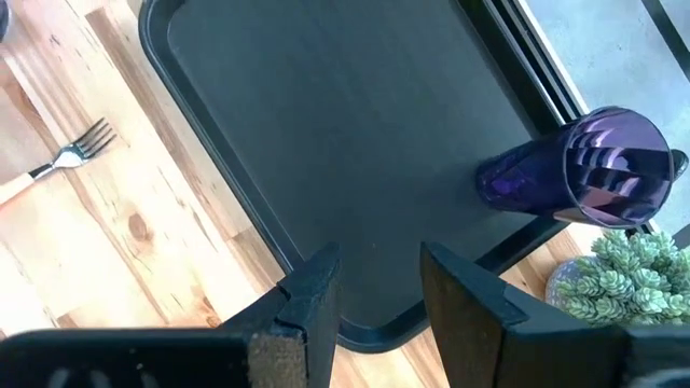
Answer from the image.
The TCP must translate sideways to align with the bushy green plant at 615,281, by 21.7 cm right.
Compared with the fingertips, the purple cup at 578,171 sits off to the side by 20.6 cm right.
In the wrist camera frame, the gripper points at the bushy green plant at 615,281 by going down.
Depth-wise, along the approach, the purple cup at 578,171 lies in front of the fingers by 22.5 cm.
The forward distance from the fingertips along the gripper's axis to the bushy green plant at 615,281 is 16.0 cm.
